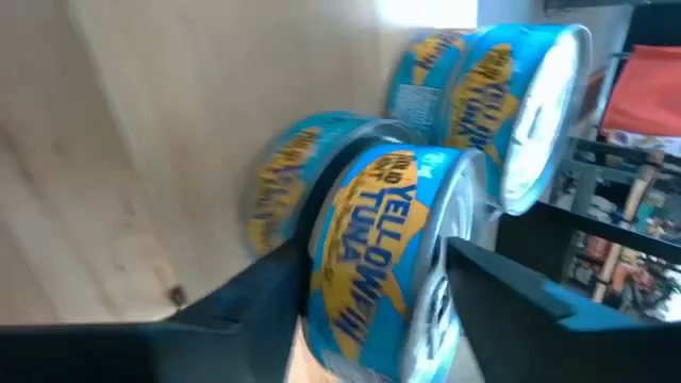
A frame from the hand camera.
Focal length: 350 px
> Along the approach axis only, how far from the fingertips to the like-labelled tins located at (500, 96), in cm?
around 4.8 cm
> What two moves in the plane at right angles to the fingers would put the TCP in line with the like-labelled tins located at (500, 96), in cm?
5.1 cm to the right, then 4.3 cm up
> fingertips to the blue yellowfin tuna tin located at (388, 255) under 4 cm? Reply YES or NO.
YES
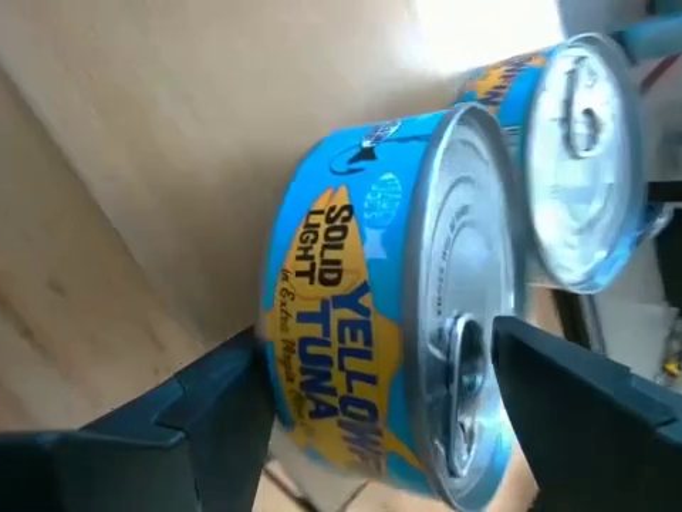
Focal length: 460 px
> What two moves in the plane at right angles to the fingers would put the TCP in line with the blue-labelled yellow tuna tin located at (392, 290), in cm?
0.4 cm to the left, then 2.5 cm up
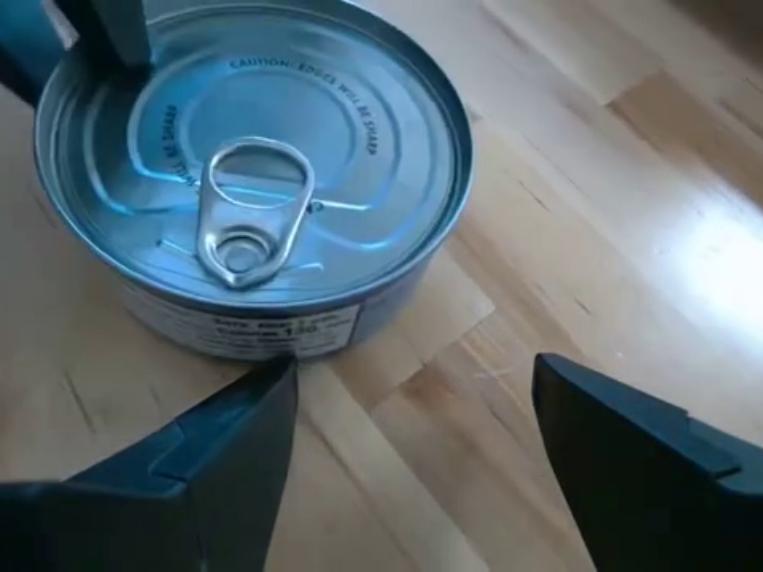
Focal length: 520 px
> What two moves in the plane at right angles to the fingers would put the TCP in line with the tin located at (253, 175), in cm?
3.6 cm to the left, then 4.0 cm up
